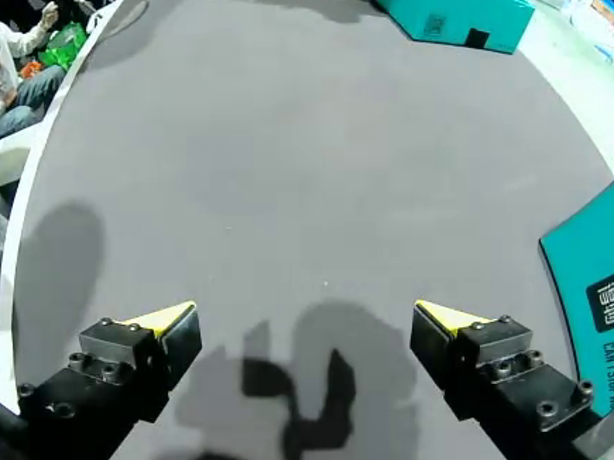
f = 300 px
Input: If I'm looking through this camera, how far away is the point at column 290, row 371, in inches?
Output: 8.6 inches
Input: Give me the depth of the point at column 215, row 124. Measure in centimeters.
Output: 31.9 centimeters
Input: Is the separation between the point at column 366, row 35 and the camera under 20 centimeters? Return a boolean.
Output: False
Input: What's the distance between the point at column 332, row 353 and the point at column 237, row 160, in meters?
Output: 0.209 meters
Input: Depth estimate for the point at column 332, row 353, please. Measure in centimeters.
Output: 22.8 centimeters
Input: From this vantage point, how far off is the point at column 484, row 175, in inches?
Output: 12.4 inches
